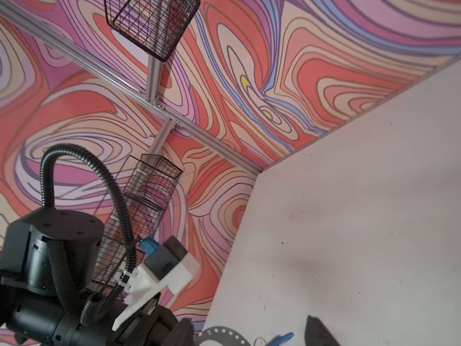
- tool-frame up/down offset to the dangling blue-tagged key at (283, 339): 12 in down
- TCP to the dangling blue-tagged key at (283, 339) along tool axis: 7 in
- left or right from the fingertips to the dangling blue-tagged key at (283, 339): Right
